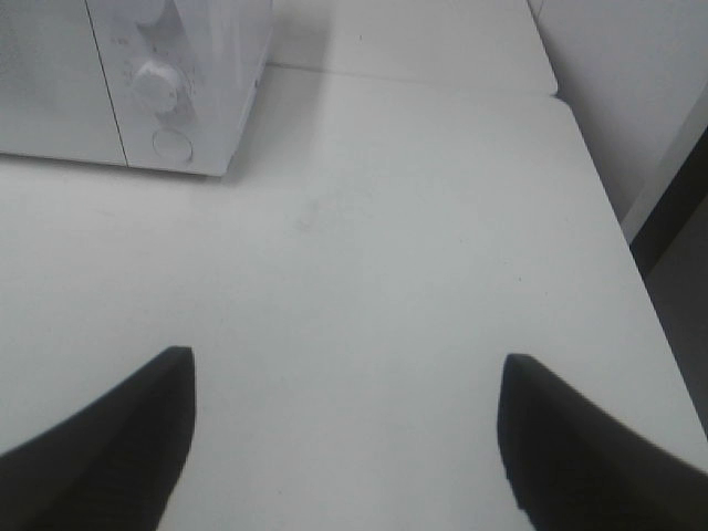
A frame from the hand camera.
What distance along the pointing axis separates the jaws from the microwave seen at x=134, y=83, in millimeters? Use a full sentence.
Along where the gripper points, the separation between its tips and the microwave seen at x=134, y=83 is 364 mm.
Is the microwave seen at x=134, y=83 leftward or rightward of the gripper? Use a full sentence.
To center on the microwave seen at x=134, y=83, the arm must translate left.
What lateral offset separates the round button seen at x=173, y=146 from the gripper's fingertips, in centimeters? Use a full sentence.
To be in line with the round button seen at x=173, y=146, the fingertips should slide 15.7 cm to the left.
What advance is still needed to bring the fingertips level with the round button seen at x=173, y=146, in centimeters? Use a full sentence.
Along the tool axis, the round button seen at x=173, y=146 sits beyond the tool tip by 40.7 cm.
